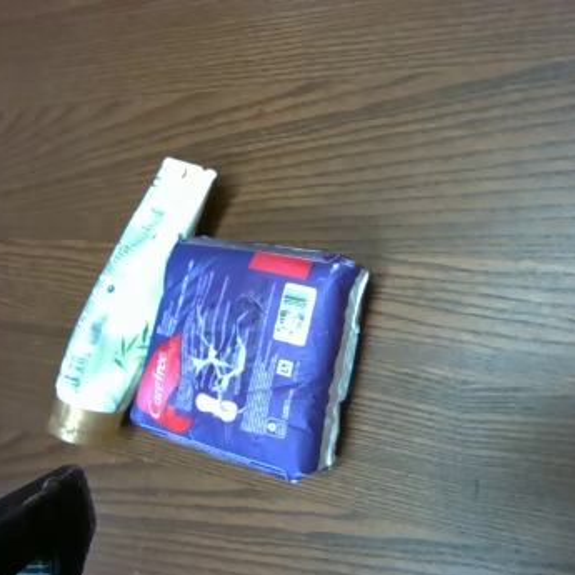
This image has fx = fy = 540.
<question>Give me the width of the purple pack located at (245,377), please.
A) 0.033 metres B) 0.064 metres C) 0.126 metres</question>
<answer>C</answer>
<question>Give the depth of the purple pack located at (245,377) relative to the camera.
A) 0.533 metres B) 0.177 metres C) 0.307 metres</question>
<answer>C</answer>
